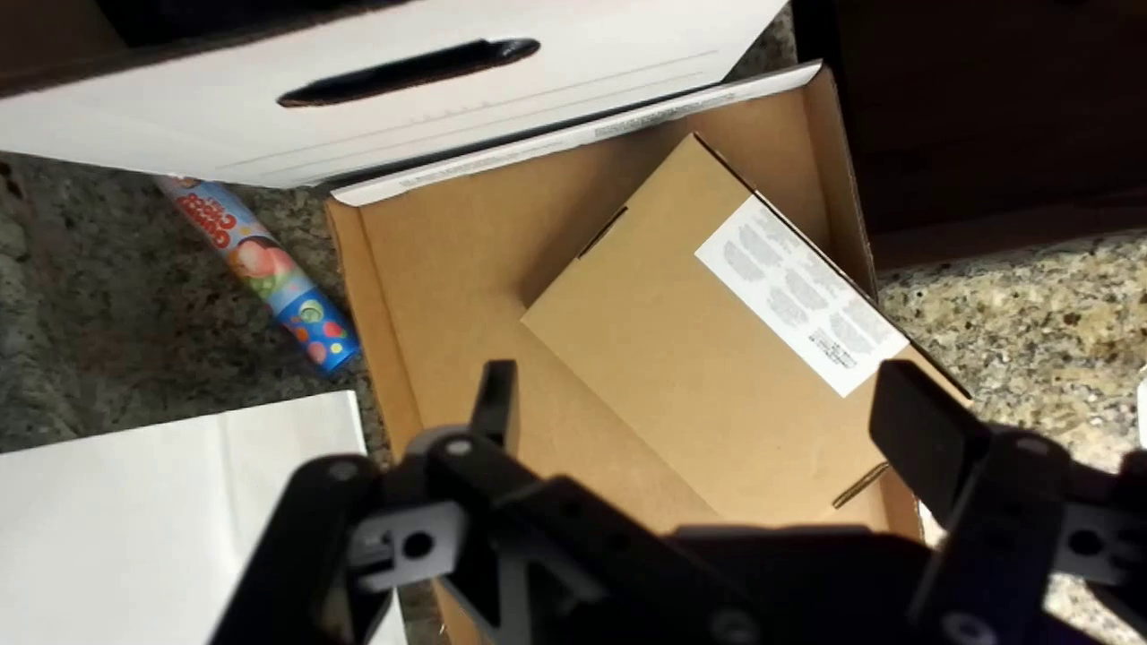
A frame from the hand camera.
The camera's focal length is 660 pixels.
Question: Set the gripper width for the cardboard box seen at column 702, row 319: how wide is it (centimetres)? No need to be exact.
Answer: Probably around 16 centimetres.

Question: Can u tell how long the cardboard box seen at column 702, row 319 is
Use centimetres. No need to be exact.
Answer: I'd put the cardboard box seen at column 702, row 319 at 23 centimetres.

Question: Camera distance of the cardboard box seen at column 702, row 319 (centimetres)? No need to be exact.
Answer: 41 centimetres, roughly.

